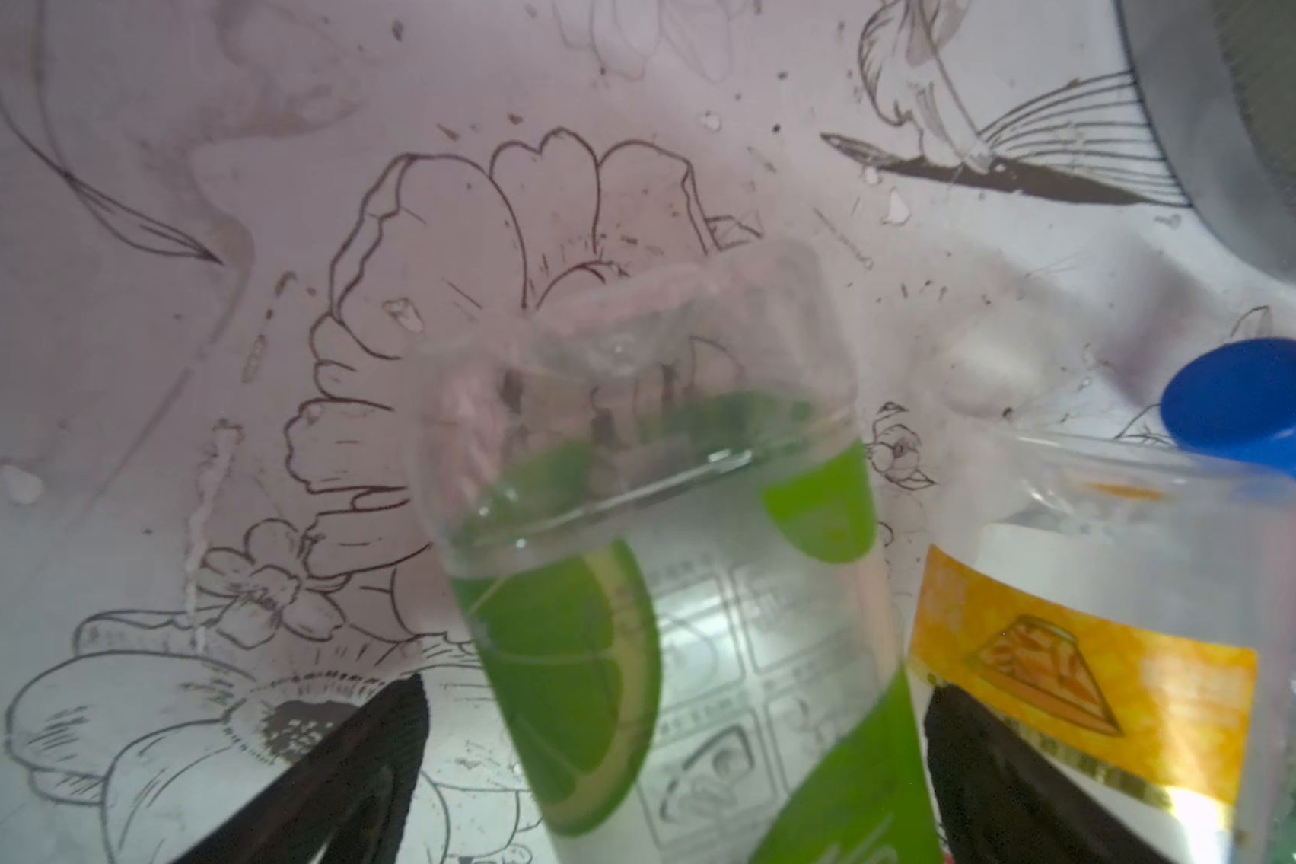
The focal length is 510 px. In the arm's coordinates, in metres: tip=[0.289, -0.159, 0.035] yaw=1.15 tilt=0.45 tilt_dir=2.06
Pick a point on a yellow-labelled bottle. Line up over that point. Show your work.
Yellow-labelled bottle: pixel (1079, 687)
Spot straight below the gripper: (678, 713)
Gap right in the picture ≈ 0.067 m
Gap up in the picture ≈ 0.006 m
Picture right, in the arm's axes = (cos(yaw), sin(yaw)) = (cos(1.15), sin(1.15)) = (0.408, 0.913)
Picture up, in the arm's axes = (-sin(yaw), cos(yaw)) = (-0.913, 0.408)
Move = gap right * picture right + gap up * picture up = 0.067 * (0.408, 0.913) + 0.006 * (-0.913, 0.408) = (0.022, 0.064) m
New position = tip + move = (0.289, -0.159) + (0.022, 0.064) = (0.311, -0.095) m
Length of the move = sqrt(0.022^2 + 0.064^2) = 0.068 m
Lined up before moving (within 0.02 m)? 0.068 >= 0.02, so no
